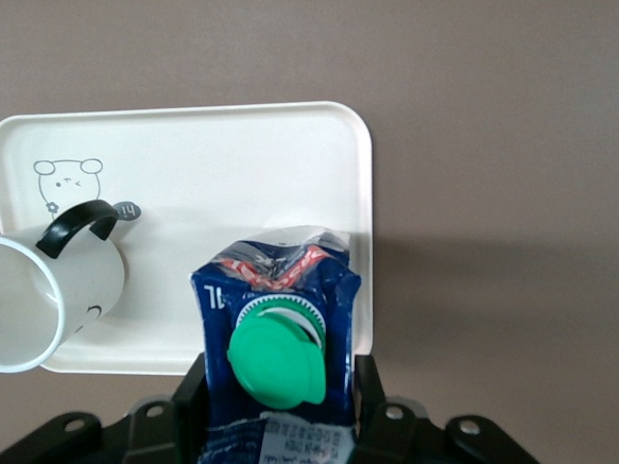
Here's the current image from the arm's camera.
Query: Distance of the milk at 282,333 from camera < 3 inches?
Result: No.
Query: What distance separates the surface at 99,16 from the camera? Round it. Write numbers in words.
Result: Twelve inches.
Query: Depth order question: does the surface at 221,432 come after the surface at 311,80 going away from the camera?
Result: No.
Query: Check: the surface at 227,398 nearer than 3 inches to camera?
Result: No.
